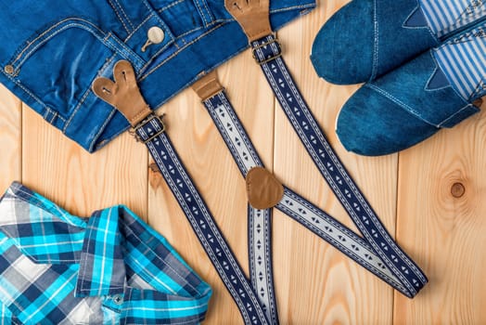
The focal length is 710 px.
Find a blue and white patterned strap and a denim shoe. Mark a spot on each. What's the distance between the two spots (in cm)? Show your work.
Blue and white patterned strap: pixel (334, 165), depth ≈ 89.8 cm
Denim shoe: pixel (416, 97), depth ≈ 83.5 cm
Difference in the image plane ≈ 12.0 cm
Depth difference = 89.8 − 83.5 = 6.3 cm
Total distance = √(difference in the image plane² + depth difference²) = √(12.0² + 6.3²) = 13.6 cm
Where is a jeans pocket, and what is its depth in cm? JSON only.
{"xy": [65, 62], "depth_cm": 86.6}
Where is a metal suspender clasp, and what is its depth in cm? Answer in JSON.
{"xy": [146, 123], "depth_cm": 88.6}
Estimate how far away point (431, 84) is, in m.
0.831
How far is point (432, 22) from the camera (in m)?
0.845
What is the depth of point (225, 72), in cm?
89.8
